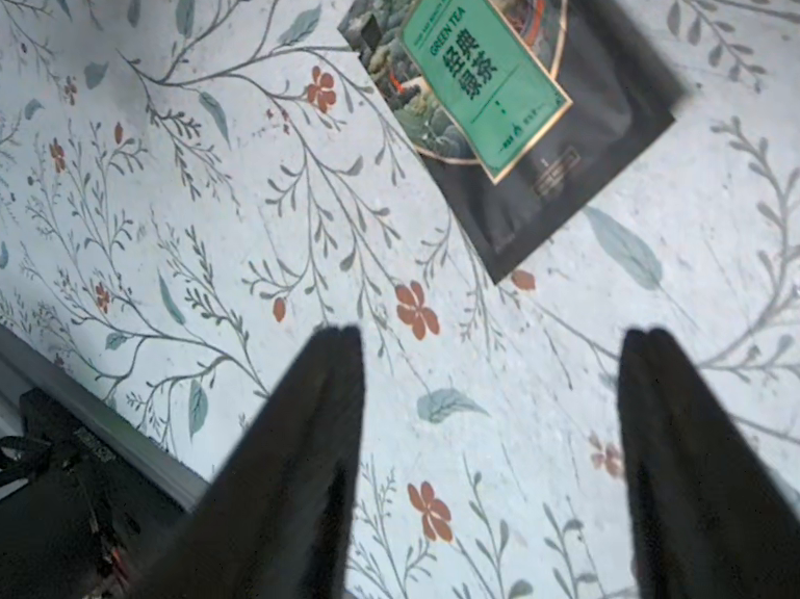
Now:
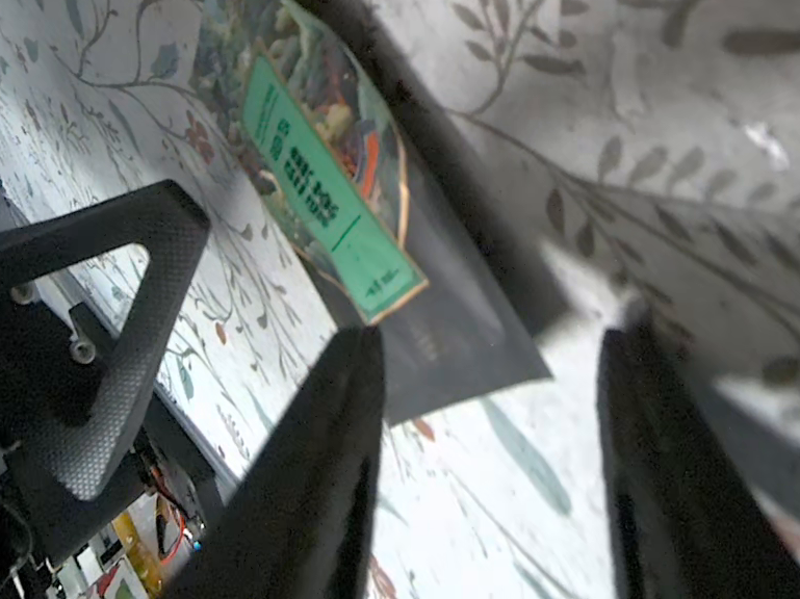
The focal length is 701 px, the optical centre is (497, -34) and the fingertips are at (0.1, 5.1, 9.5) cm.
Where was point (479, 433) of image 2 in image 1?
[582, 250]
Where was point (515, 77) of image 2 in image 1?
out of view
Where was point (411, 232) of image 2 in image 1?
[563, 62]
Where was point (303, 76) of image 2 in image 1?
out of view
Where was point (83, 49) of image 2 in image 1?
[184, 49]
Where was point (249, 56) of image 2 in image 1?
out of view
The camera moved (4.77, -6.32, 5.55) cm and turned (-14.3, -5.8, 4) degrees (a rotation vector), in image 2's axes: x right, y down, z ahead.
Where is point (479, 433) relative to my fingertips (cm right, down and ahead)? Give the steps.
Match in image 1: (582, 250)
Lens distortion: small
With the camera's turn undone = (582, 250) rotated by (14.3, 5.8, -4) degrees = (660, 56)
Shift in y = 56 - 433 = -377 px
Pixels from centre = 56 - (-34) = 90 px
Depth = (focal length · move down - pixels from centre · move ahead) / shift = (701 · (-6.32) - 90 · 5.55) / (-377) = (-4430.32 - 499.5) / (-377) = -4929.82 / (-377) = 13.1 cm
Right of the camera ≈ -0.3 cm
Down from the camera ≈ 8.2 cm
From the fingertips = (right, down, depth) - fingertips = (-0.3, 8.2, 13.1) - (0.1, 5.1, 9.5) = (-0.4, 3.1, 3.6) cm
Between the fingers? no
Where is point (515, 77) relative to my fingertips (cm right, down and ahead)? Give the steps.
Match in image 1: out of view, so can't triangulate
Estimated depth ≈ 9.4 cm
Right of the camera = (x - centre x) · depth / focal length = (515 - 497) · 9.4 / 701 = 0.2 cm
Down from the camera = (y - centre y) · depth / focal length = (77 - (-34)) · 9.4 / 701 = 1.5 cm
From the fingertips = (right, down, depth) - fingertips = (0.2, 1.5, 9.4) - (0.1, 5.1, 9.5) = (0.1, -3.6, -0.1) cm
Between the fingers? no
